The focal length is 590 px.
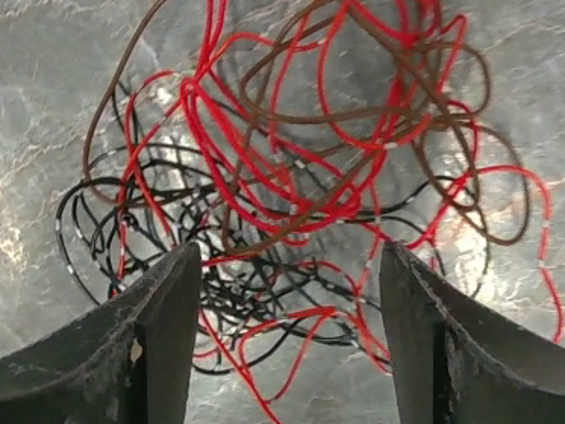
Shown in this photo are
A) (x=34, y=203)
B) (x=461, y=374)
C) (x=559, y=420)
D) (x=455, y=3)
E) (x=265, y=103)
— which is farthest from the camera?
(x=34, y=203)

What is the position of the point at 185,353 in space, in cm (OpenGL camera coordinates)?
(-2.1, -3.0, -12.9)

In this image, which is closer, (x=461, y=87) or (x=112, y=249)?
(x=461, y=87)

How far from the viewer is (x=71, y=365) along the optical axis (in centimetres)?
7.9

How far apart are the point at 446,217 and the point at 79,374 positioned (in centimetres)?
16.0

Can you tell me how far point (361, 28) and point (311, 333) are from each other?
4.62 inches

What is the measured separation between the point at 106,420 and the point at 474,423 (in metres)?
0.047

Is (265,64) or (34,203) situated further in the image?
(34,203)

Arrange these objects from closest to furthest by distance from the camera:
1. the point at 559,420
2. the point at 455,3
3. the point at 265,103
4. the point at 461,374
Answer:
the point at 559,420, the point at 461,374, the point at 455,3, the point at 265,103

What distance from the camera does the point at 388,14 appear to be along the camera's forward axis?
18.9 cm

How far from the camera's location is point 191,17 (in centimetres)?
20.0

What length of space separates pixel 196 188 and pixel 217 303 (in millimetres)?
48

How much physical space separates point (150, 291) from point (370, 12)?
12.3 centimetres

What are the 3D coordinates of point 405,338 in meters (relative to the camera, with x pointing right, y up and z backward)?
(0.024, -0.025, -0.118)

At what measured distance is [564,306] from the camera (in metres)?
0.214

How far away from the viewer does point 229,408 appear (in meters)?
0.254

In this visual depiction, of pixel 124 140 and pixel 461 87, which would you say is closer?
pixel 461 87

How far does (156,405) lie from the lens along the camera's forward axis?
0.340ft

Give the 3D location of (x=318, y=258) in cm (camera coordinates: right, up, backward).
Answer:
(1.4, -1.7, -22.3)

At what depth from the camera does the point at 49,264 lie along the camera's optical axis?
0.798 feet

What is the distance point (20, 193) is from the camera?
23.4 cm

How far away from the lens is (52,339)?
0.301 ft

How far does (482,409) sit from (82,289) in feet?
0.668
